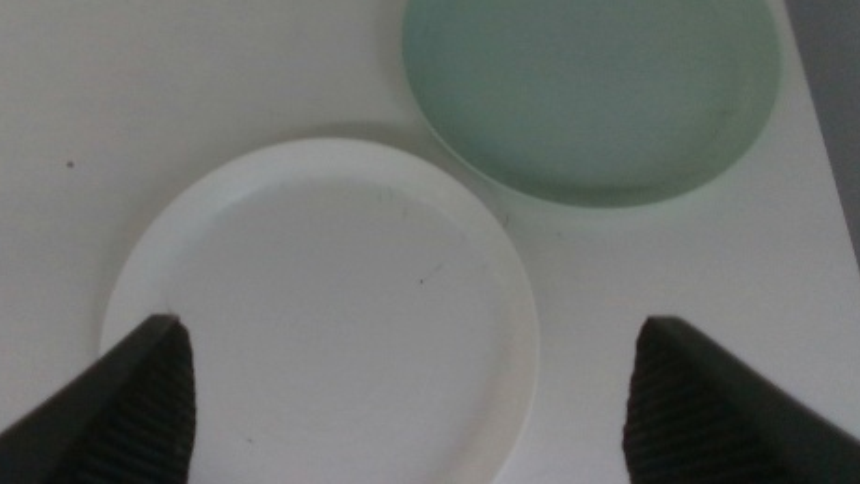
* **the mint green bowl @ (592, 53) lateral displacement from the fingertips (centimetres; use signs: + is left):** -11.0
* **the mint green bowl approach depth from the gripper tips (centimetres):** 32.7
